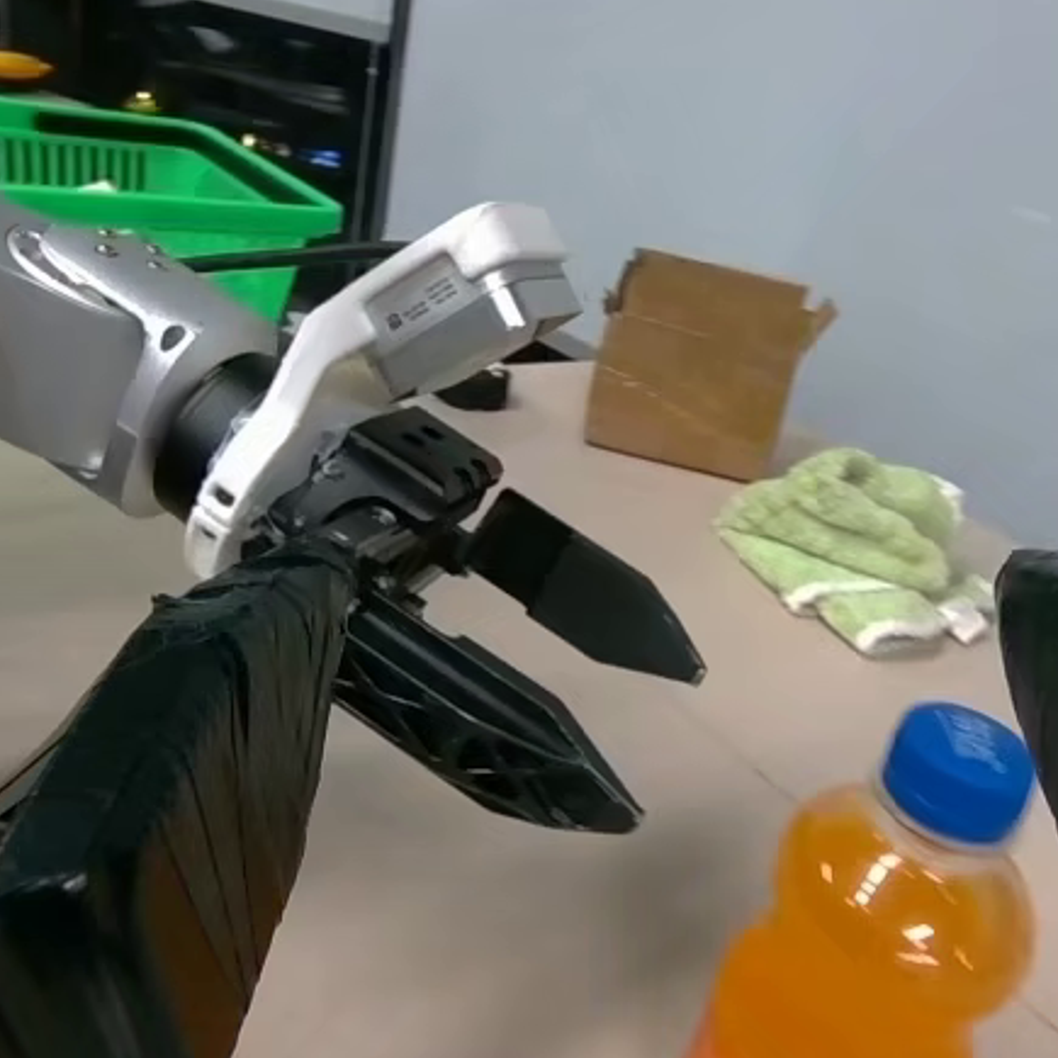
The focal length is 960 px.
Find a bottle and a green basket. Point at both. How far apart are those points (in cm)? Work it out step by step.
Bottle: pixel (893, 935), depth ≈ 18.7 cm
Green basket: pixel (35, 156), depth ≈ 75.5 cm
Difference in the image plane ≈ 62.5 cm
Depth difference = 75.5 - 18.7 = 56.8 cm
Distance = √(difference in the image plane² + depth difference²) = √(62.5² + 56.8²) = 84.5 cm
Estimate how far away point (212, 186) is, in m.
0.77
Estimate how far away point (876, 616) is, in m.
0.50
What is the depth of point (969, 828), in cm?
18.5
